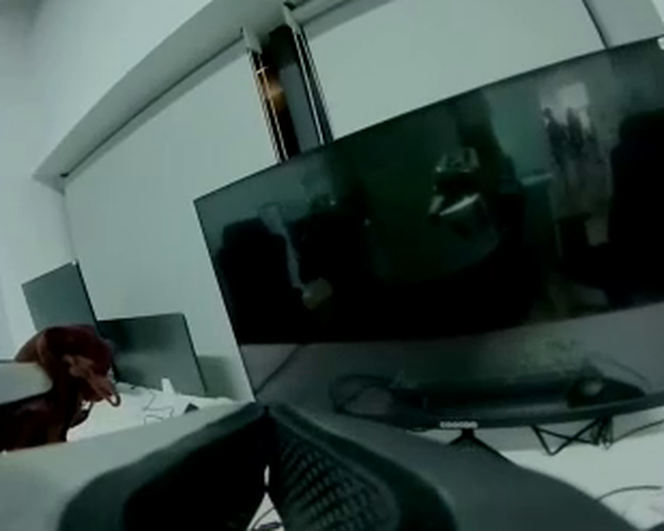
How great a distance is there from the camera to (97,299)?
4.232 ft

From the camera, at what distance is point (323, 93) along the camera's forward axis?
0.795 meters

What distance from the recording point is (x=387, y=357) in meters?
0.387

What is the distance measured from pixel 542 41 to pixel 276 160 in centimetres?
71.1

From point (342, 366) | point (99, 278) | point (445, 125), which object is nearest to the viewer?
point (445, 125)

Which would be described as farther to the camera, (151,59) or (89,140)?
(89,140)

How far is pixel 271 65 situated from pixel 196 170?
40.4 centimetres

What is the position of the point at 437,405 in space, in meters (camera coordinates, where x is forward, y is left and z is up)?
(0.376, -0.128, -0.166)

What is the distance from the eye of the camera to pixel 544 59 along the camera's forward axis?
602mm

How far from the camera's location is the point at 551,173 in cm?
27.7

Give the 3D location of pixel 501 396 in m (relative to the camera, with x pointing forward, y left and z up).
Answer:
(0.344, -0.192, -0.146)

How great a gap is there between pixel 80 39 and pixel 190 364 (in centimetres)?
135.3

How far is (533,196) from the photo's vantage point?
28.8 centimetres

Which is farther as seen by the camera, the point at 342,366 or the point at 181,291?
the point at 181,291

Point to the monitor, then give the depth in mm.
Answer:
[473,231], 318 mm

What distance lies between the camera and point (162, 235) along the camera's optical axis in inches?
40.95

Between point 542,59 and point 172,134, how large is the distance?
3.517 feet

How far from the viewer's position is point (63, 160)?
1148 mm
